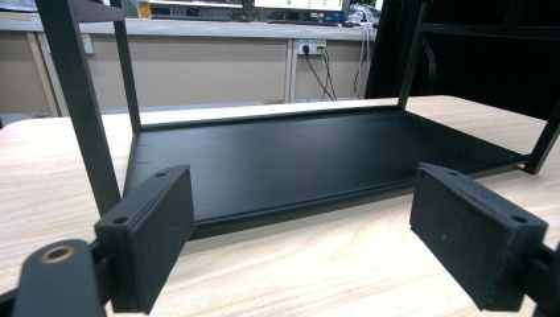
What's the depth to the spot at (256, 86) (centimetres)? Close to 150cm.
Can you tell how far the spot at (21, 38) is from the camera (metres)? Approximately 1.12m.
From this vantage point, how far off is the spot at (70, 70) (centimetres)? Estimated at 14cm.
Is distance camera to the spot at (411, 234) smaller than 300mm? yes
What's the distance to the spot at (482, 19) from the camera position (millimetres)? 1054mm from the camera.
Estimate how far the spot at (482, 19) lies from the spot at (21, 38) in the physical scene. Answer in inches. Best guess: 70in.
